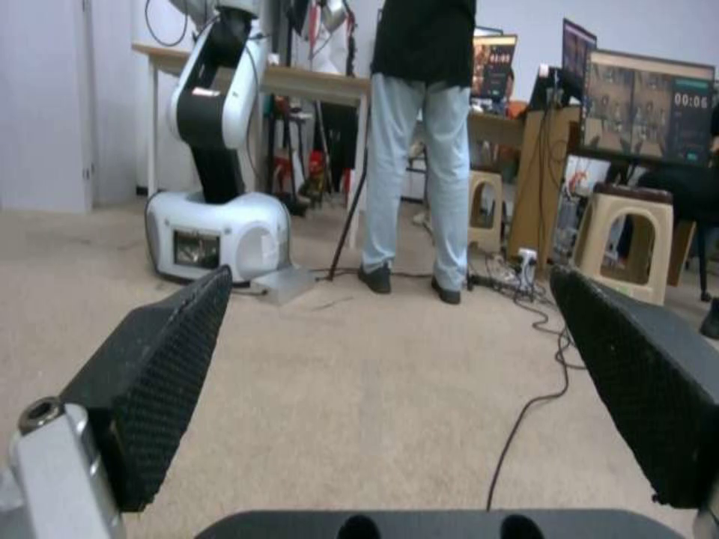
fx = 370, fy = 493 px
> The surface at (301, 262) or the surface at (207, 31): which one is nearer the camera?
the surface at (207, 31)
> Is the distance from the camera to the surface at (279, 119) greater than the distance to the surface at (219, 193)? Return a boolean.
true
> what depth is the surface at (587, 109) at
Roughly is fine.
~5ft
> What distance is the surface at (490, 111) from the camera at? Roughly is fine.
~9ft
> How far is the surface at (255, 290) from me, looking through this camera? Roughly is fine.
~4ft
